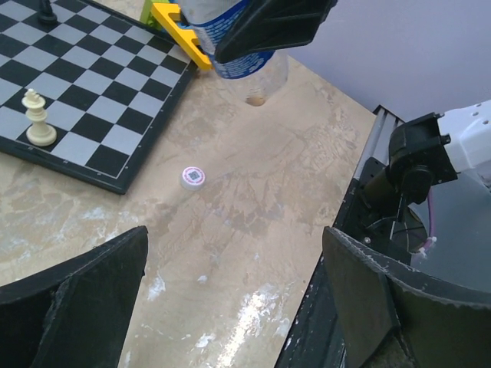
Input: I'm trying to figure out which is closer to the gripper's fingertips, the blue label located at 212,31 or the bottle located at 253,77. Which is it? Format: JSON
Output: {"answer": "blue label"}
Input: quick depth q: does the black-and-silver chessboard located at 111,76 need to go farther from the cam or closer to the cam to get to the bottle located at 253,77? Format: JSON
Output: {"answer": "closer"}
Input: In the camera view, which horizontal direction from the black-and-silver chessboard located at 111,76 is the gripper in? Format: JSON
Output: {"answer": "right"}
